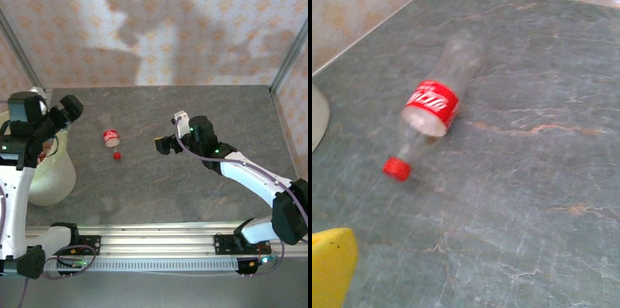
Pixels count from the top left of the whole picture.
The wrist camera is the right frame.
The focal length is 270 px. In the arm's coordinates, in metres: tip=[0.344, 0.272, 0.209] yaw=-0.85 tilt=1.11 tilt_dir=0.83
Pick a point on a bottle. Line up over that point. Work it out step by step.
Bottle: pixel (429, 112)
Where the gripper would land: (538, 301)
Offset right in the image ≈ -0.107 m
Offset up in the image ≈ 0.196 m
Image right, in the arm's axes = (cos(yaw), sin(yaw)) = (cos(-0.85), sin(-0.85)) = (0.660, -0.751)
Image up, in the arm's axes = (-sin(yaw), cos(yaw)) = (0.751, 0.660)
Move = offset right · image right + offset up · image up = -0.107 · (0.660, -0.751) + 0.196 · (0.751, 0.660) = (0.077, 0.210) m
New position = tip + move = (0.344, 0.272) + (0.077, 0.210) = (0.421, 0.482) m
Distance to move = √(0.077² + 0.210²) = 0.224 m
Lined up before the move (within 0.02 m)? 0.224 ≥ 0.02, so no
